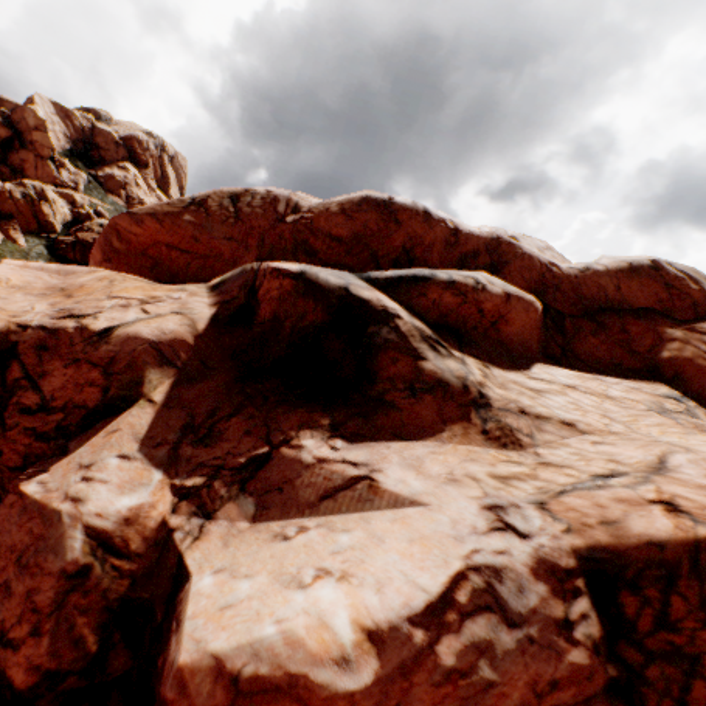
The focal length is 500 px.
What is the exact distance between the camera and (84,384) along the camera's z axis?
1336 centimetres

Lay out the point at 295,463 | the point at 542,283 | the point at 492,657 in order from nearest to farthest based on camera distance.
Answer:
1. the point at 492,657
2. the point at 295,463
3. the point at 542,283

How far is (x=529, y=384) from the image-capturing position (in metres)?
16.1

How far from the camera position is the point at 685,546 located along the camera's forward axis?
8730mm

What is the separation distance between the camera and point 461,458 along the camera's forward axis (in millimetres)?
12294

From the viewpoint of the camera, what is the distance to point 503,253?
873 inches

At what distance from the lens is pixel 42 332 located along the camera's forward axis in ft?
46.9

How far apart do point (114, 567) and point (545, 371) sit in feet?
47.7

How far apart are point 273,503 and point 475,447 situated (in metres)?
5.33

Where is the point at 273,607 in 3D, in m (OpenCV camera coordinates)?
(-1.27, 4.09, 7.61)

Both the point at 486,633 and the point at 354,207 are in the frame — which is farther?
the point at 354,207

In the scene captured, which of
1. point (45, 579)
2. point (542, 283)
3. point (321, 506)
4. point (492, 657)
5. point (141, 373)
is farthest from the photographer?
point (542, 283)

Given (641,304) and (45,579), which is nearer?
(45,579)

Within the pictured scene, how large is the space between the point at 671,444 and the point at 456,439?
5054 millimetres

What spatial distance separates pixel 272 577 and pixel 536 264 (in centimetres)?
1832

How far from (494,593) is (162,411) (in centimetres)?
932

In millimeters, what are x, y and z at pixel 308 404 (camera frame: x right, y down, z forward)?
(-1293, 1477, 13895)

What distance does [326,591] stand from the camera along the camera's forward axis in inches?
306

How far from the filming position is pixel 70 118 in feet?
243

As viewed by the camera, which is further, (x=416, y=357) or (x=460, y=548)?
(x=416, y=357)

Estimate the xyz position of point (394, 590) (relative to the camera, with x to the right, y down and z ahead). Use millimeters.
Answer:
(667, 3839, 7814)

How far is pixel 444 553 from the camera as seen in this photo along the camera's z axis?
878 cm

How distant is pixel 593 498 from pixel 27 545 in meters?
11.5
